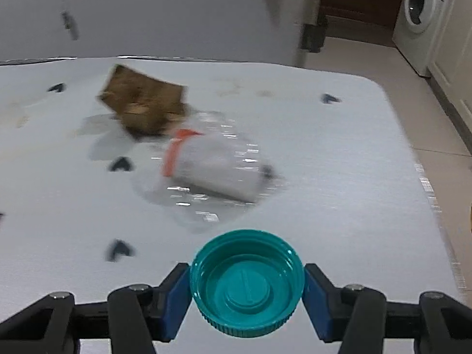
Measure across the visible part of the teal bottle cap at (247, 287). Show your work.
True size ≈ 4.3 cm
Edges: (247, 229), (247, 337)
Apparent size = 337 - 229 = 108 px
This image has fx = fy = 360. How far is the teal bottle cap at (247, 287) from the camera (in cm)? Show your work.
Depth = focal length · true size / apparent size = 360 · 4.3 / 108 = 14.3 cm
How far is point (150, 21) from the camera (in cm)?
78.8
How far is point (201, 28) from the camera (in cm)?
80.4
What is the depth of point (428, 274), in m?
0.327
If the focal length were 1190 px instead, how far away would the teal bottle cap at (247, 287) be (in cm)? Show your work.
Depth = focal length · true size / apparent size = 1190 · 4.3 / 108 = 47.4 cm
